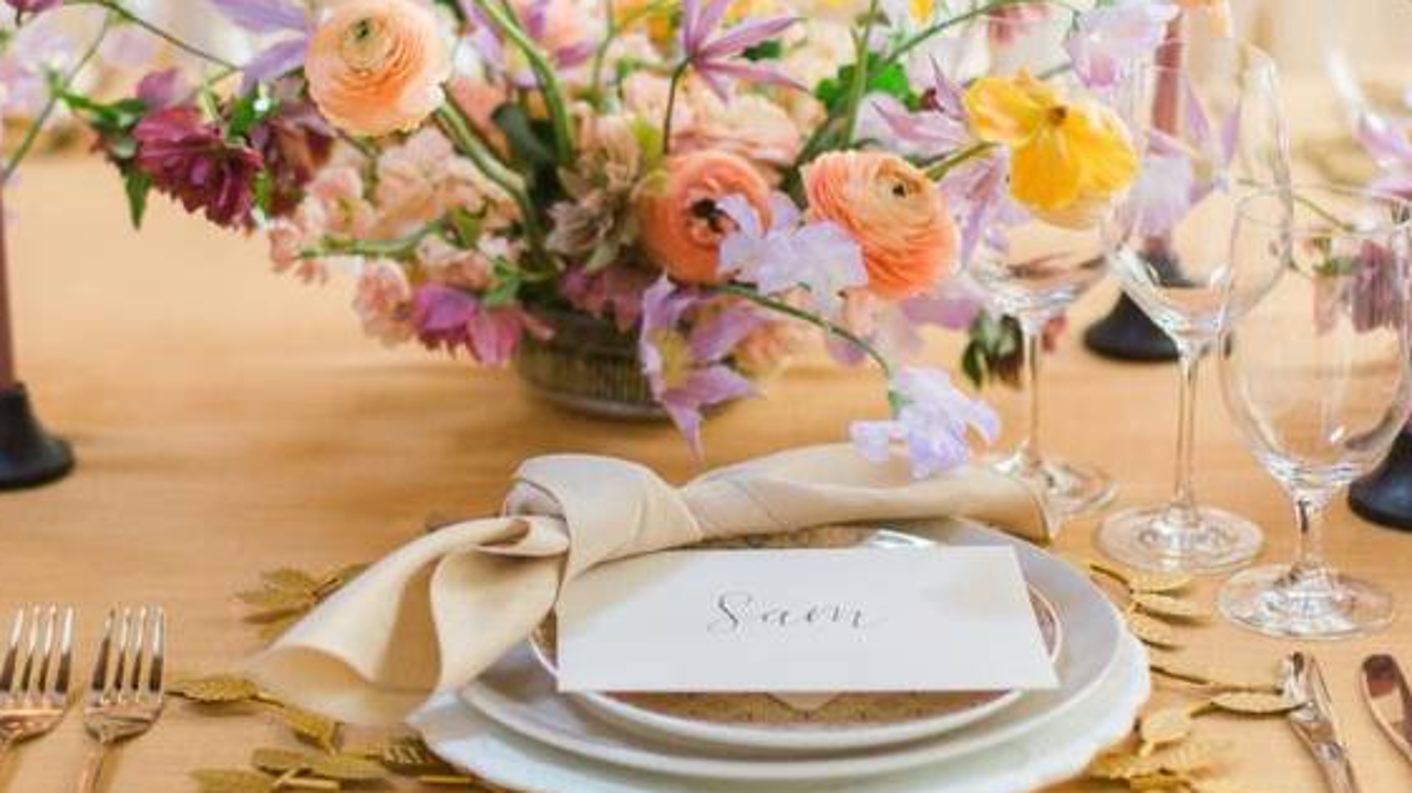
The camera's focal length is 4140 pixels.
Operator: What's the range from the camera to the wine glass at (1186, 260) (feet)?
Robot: 5.8
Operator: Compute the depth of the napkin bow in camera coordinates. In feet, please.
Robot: 5.4
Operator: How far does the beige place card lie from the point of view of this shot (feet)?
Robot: 5.3
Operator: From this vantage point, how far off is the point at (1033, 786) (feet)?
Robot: 5.0
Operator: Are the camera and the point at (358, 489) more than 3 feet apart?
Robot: yes
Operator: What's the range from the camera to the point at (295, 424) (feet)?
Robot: 6.4
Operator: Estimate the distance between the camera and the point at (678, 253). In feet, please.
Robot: 6.0
